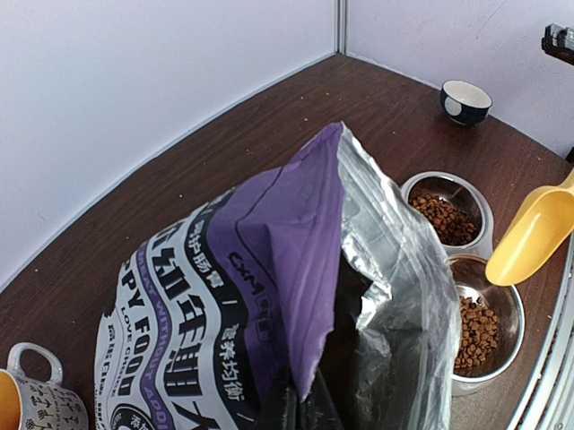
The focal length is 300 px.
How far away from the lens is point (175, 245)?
144 millimetres

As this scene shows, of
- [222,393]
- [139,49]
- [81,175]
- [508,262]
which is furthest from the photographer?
[81,175]

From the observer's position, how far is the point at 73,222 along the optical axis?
45.8cm

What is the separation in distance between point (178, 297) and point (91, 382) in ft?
1.026

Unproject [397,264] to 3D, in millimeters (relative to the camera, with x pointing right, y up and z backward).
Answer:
(58, -23, -162)

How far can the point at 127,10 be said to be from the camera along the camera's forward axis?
361 mm

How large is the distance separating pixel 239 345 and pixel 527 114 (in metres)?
0.789

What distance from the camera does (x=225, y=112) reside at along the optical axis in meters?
0.609

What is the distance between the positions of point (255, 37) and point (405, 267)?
2.063ft

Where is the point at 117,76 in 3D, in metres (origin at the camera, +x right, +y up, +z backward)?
(-0.305, 0.255, -0.418)

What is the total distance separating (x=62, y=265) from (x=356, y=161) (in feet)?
1.640

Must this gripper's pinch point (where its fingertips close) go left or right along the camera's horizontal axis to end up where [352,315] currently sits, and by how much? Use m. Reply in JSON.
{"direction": "right", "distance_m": 0.034}

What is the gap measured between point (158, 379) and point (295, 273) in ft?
0.329

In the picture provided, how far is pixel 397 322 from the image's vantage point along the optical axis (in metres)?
0.150

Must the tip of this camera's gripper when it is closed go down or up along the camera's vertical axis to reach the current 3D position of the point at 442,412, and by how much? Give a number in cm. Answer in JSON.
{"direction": "down", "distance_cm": 3.1}

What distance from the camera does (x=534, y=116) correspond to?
0.532 m

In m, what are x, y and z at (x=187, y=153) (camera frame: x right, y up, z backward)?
(-0.201, 0.133, -0.535)

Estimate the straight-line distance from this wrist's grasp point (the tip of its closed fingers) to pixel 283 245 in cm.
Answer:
4.7

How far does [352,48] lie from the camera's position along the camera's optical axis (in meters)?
0.791

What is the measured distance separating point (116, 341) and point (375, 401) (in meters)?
0.162

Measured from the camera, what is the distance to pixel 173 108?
54.0cm

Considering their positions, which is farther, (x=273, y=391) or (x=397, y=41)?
(x=397, y=41)

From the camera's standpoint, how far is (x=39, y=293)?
373mm

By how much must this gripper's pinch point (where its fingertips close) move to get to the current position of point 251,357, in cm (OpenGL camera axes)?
(-1.7, 0.3, -1.1)

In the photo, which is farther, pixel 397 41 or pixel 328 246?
pixel 397 41

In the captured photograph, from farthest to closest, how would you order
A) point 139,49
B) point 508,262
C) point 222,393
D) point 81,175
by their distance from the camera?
point 81,175
point 139,49
point 508,262
point 222,393
